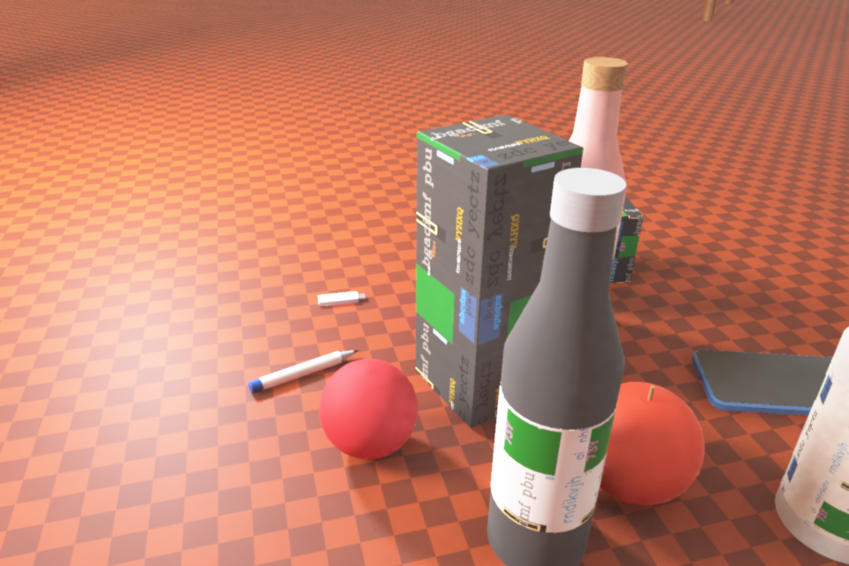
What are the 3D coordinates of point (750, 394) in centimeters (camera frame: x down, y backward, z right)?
(8.5, -50.6, 24.8)

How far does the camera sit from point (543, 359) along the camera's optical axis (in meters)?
0.31

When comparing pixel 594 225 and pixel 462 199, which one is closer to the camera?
pixel 594 225

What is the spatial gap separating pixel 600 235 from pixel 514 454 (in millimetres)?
127

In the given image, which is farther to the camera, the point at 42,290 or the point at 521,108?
the point at 521,108

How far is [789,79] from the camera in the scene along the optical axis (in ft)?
4.46

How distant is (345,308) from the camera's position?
0.62m

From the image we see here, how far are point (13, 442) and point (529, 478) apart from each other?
0.36 meters

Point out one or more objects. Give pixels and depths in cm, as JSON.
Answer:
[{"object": "bottle", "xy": [560, 384], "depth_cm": 30.8}, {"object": "pen", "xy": [298, 370], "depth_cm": 52.4}]

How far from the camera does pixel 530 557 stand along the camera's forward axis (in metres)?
0.37

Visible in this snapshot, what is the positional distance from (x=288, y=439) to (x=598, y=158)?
30.4cm

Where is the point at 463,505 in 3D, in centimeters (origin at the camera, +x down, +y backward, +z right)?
(14.2, -42.3, 2.5)

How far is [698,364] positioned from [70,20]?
74.92 inches

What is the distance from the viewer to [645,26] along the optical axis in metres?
1.83

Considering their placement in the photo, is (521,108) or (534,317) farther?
(521,108)

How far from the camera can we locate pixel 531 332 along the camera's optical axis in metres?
0.31

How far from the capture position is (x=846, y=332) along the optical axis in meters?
0.36

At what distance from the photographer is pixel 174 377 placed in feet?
1.73
